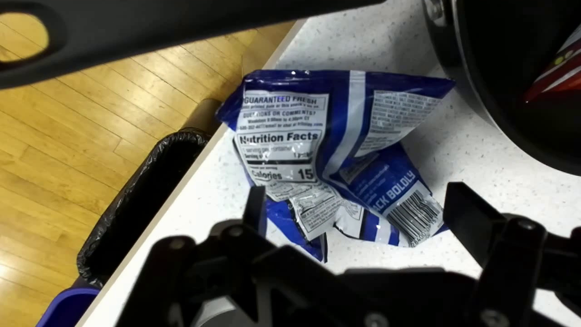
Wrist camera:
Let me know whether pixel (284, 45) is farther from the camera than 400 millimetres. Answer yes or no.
No.
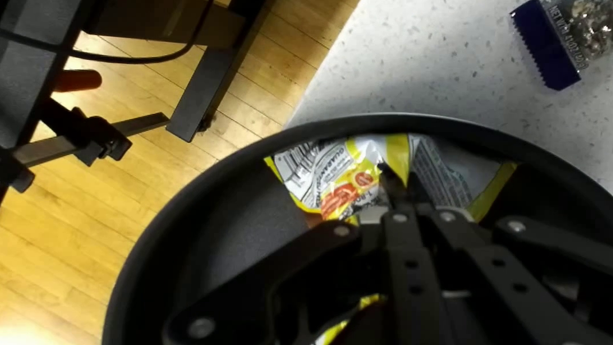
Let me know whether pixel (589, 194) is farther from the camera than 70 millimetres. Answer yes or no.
Yes.
